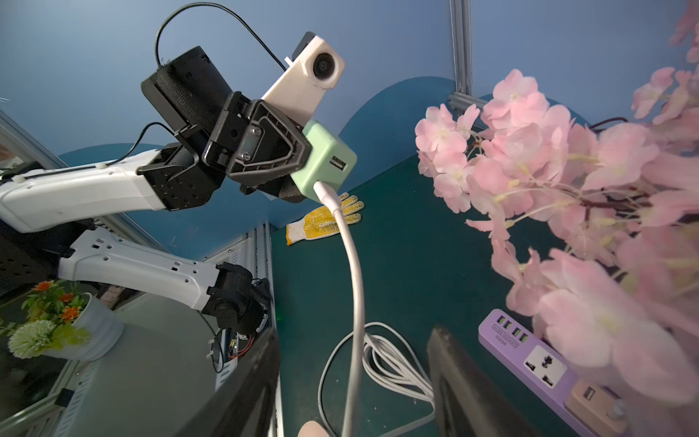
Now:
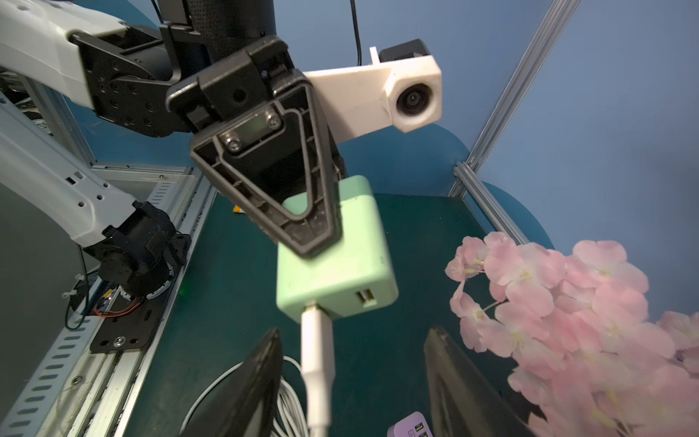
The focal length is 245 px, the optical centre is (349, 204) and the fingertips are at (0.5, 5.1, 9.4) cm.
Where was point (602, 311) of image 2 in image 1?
[519, 122]
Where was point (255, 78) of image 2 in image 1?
[236, 118]
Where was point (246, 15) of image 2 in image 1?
[214, 98]
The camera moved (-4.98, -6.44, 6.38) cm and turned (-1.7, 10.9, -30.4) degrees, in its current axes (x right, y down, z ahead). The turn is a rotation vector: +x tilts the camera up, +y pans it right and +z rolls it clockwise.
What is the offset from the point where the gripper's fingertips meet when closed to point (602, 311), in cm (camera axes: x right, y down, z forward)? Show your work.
In image 1: (519, 122)
Lens distortion: small
Without the rotation = (519, 122) rotated by (1.7, -10.9, 30.4) degrees = (477, 200)
Parallax in x = 477 - 602 = -125 px
Pixels from centre = 477 - 349 = 128 px
Depth = (focal length * move right - pixels from centre * move ahead) / parallax = (245 * (-4.98) - 128 * 6.38) / (-125) = (-1220.1 - 816.64) / (-125) = -2036.74 / (-125) = 16.3 cm
Right of the camera ≈ 16.8 cm
Down from the camera ≈ 6.7 cm
From the fingertips = (right, down, depth) - fingertips = (16.8, 6.7, 16.3) - (0.5, 5.1, 9.4) = (16.3, 1.6, 6.9) cm
Would closing now pinch that exact spot? no
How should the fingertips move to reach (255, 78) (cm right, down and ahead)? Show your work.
In image 1: (236, 118)
Lens distortion: small
Without the rotation = (236, 118) rotated by (1.7, -10.9, 30.4) degrees = (244, 38)
Parallax in y = 38 - 78 = -40 px
Pixels from centre = 38 - 204 = -166 px
Depth = (focal length * move down - pixels from centre * move ahead) / parallax = (245 * (-6.44) - (-166) * 6.38) / (-40) = (-1577.8 - (-1059.08)) / (-40) = -518.72 / (-40) = 13.0 cm
Right of the camera ≈ -5.0 cm
Down from the camera ≈ -6.2 cm
From the fingertips = (right, down, depth) - fingertips = (-5.0, -6.2, 13.0) - (0.5, 5.1, 9.4) = (-5.5, -11.3, 3.6) cm
Would closing now pinch that exact spot? no
